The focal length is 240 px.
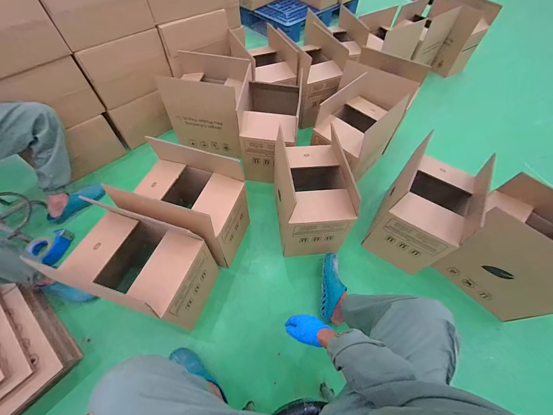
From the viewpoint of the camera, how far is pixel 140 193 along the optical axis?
2.886 ft

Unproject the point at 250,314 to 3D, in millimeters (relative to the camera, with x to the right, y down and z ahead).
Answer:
(-102, 425, 961)

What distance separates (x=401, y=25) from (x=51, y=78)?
1945 millimetres

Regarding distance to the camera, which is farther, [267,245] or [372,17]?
[372,17]

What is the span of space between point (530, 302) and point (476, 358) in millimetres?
346

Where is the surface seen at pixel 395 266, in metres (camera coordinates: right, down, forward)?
(0.531, 0.263, 1.075)

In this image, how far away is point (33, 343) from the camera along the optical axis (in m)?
0.770

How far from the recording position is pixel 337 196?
908 mm

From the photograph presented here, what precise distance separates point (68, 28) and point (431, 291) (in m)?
1.818

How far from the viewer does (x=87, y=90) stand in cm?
108.2

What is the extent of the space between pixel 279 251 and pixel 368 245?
40.8cm

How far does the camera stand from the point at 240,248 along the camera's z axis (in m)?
1.113

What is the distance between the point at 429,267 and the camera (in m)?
1.056

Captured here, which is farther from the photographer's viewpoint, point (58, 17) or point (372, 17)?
point (372, 17)

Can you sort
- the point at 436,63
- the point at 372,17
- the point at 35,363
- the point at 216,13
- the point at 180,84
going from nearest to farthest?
the point at 35,363, the point at 180,84, the point at 216,13, the point at 372,17, the point at 436,63

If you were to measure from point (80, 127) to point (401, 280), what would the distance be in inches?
63.61

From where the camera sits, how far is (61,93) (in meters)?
1.038

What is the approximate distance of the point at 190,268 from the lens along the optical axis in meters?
0.758

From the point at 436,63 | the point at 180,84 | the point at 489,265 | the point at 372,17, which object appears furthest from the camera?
the point at 436,63

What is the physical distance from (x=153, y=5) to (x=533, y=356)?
2.089m

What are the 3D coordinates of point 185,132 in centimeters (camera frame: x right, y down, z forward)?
(-48.6, -40.0, 128.6)

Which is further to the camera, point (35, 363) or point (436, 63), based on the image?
point (436, 63)

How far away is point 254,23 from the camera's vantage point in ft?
7.112
